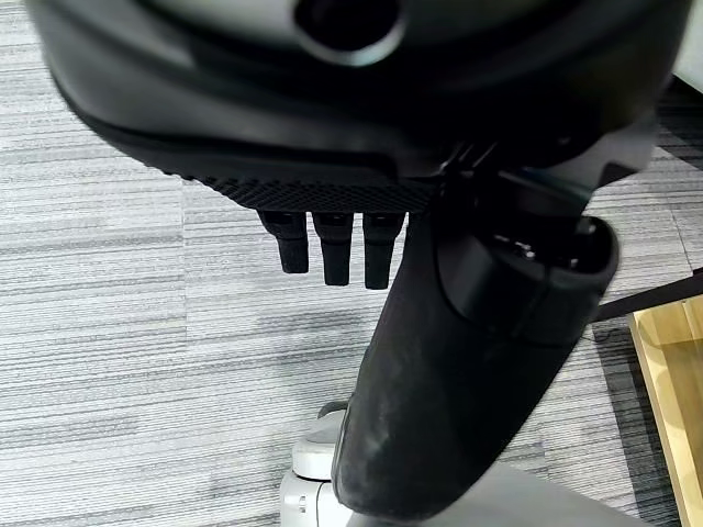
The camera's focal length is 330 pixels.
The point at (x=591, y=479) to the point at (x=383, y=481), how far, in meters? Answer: 0.584 m.
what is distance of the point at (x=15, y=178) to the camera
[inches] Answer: 21.1 in.
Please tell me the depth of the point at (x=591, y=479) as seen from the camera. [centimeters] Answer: 51.7 cm.
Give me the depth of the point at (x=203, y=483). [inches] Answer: 18.9 in.
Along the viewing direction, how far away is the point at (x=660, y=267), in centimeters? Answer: 60.4 cm.
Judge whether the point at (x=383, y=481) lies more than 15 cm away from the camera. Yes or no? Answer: No.
